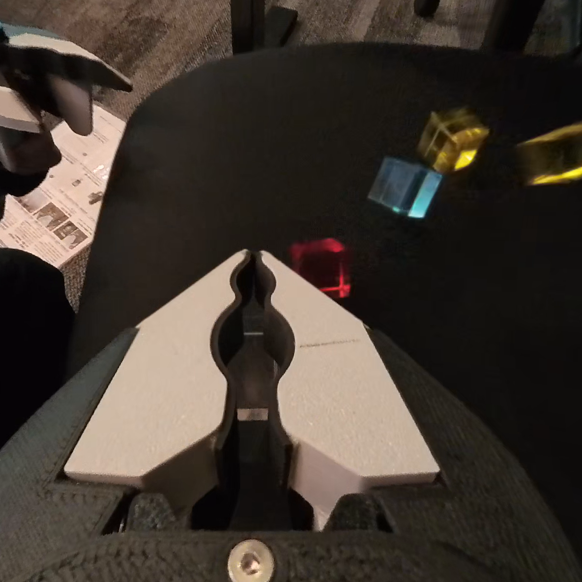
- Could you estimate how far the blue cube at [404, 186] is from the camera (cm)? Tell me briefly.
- About 26.1 cm.
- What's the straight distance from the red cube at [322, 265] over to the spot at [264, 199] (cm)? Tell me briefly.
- I get 6.3 cm.
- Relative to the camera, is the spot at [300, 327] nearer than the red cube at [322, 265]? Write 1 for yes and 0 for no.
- 1
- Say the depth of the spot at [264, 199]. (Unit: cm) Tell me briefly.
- Somewhere near 24.8 cm.
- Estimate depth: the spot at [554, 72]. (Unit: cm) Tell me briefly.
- Depth: 31.6 cm.
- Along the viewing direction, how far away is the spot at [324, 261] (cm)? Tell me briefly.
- Its depth is about 21.9 cm.
